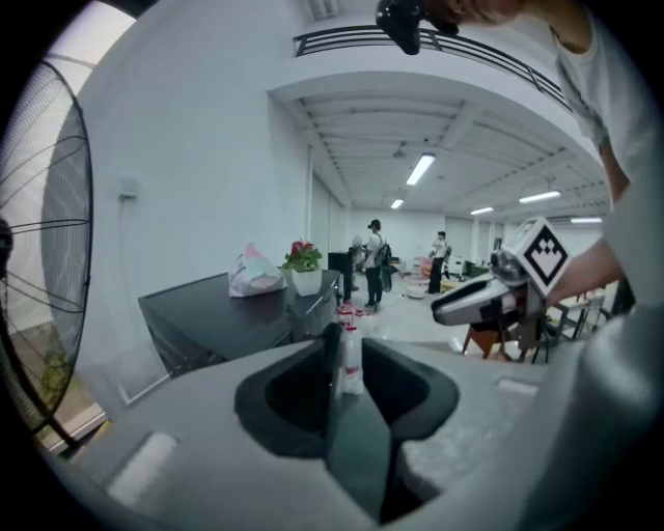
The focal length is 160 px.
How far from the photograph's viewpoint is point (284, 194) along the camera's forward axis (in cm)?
150.7

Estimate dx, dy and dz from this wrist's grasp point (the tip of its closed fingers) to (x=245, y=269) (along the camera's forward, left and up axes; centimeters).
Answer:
(26.7, 25.0, 3.7)

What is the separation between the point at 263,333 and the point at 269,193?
1.344 meters

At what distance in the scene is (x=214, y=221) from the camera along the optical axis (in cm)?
76.7

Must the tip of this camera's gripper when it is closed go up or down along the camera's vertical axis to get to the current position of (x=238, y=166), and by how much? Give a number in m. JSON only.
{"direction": "up", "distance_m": 0.717}

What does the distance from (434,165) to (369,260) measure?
2.227 metres

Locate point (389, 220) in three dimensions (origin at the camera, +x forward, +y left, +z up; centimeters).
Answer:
(464.0, -162.6, 133.1)

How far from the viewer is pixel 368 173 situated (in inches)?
125.37

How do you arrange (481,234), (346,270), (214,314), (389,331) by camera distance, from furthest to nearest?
1. (481,234)
2. (346,270)
3. (389,331)
4. (214,314)

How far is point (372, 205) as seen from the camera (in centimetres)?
467.3

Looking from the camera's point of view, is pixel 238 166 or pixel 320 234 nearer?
pixel 238 166

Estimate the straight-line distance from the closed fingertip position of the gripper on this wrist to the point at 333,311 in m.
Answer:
0.428

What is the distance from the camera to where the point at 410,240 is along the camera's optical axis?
15.058 ft

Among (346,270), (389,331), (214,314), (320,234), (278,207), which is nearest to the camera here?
(214,314)

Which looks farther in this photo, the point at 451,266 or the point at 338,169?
the point at 451,266

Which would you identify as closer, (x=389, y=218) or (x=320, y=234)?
(x=320, y=234)

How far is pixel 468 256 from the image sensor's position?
440.2cm

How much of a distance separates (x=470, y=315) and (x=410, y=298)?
349.7 centimetres

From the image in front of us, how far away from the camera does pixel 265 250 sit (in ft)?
4.208

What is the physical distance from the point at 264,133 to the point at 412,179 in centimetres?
256.3

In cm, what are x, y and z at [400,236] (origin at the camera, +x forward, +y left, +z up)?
(462.8, -197.9, 81.2)

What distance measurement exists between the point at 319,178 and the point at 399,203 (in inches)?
101.96

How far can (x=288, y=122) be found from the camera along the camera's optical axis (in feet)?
4.404

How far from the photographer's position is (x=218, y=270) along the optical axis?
32.42 inches

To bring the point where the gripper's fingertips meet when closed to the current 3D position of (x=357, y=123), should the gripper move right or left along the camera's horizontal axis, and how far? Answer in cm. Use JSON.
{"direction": "right", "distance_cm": 25.4}

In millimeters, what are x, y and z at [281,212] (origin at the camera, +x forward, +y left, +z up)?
(1493, 564, 518)

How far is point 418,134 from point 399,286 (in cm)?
335.5
